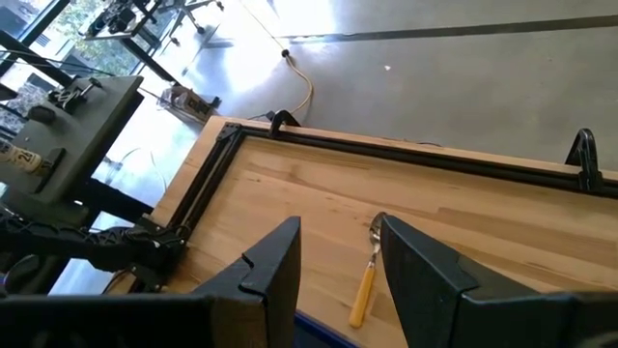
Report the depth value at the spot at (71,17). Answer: About 289.6 centimetres
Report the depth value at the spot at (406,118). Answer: About 168.7 centimetres
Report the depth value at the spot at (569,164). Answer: About 49.6 centimetres
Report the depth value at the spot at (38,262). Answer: About 84.1 centimetres
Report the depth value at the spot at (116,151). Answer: About 298.0 centimetres
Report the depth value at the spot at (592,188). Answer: About 43.0 centimetres
